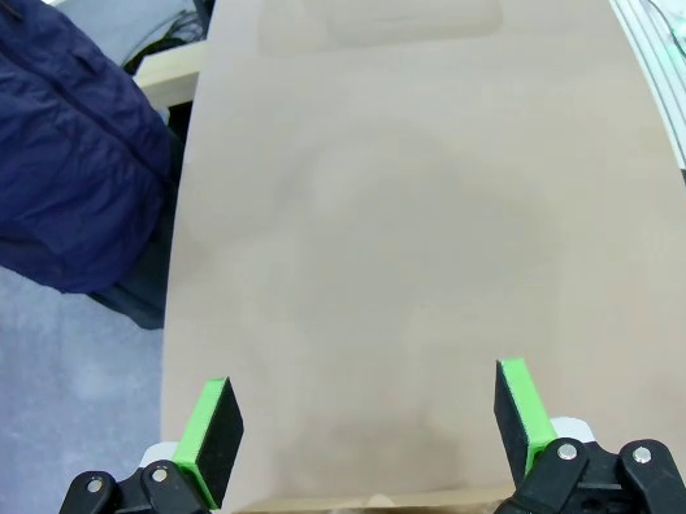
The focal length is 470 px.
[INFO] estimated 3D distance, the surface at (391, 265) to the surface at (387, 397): 13.1 cm.
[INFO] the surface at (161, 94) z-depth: 156.3 cm.
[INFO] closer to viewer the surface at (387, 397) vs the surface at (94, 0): The surface at (387, 397).
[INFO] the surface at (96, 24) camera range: 213.8 cm.
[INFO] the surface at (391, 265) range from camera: 47.1 cm.
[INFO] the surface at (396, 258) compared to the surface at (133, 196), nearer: The surface at (396, 258).
